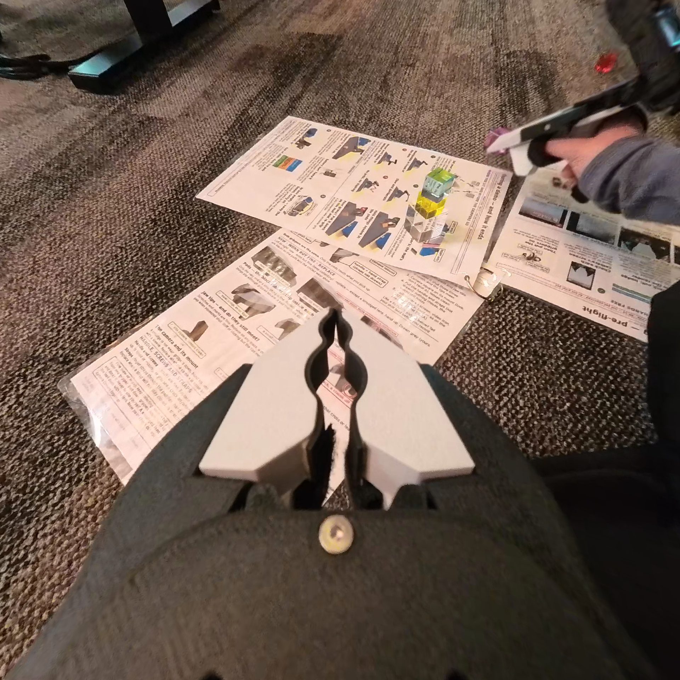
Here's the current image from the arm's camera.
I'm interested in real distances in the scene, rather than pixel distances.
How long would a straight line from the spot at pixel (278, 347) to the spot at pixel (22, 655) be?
31.7cm
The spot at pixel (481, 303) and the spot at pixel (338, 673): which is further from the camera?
The spot at pixel (481, 303)
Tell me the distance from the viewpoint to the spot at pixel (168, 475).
6.3cm
